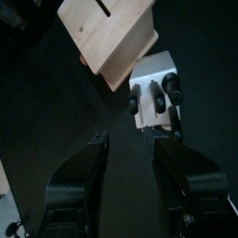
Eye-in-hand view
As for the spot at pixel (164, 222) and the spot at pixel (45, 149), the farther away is the spot at pixel (45, 149).
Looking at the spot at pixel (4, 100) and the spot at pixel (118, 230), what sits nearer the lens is the spot at pixel (118, 230).
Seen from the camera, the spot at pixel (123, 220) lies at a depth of 338 mm.
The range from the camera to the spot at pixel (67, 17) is 297 mm.
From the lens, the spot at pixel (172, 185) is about 110 mm away.
